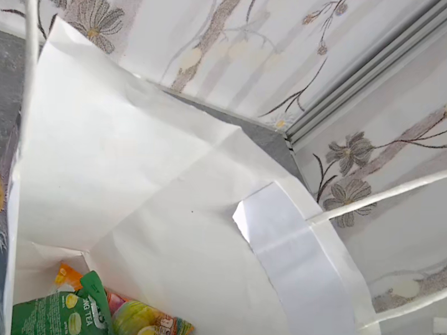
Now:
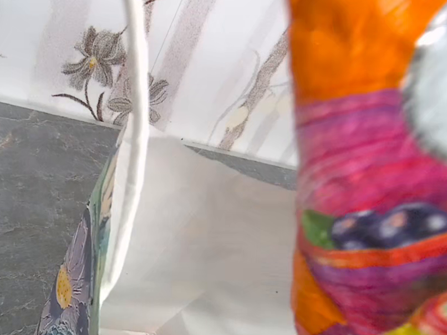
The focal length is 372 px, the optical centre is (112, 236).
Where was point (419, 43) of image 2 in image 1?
moved
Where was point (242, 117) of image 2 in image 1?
[195, 58]
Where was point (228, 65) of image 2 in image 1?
[185, 1]
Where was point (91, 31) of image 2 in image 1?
out of view
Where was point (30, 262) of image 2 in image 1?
out of view
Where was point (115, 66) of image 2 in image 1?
out of view
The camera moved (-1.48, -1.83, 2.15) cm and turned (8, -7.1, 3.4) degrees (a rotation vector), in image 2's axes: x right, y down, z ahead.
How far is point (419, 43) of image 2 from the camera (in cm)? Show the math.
In image 1: it moved, so can't triangulate
Estimated depth ≈ 5.8 cm
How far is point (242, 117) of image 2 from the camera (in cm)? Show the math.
In image 1: (195, 58)
Lens distortion: small, but non-square pixels can throw off triangulation
Estimated depth ≈ 71.6 cm
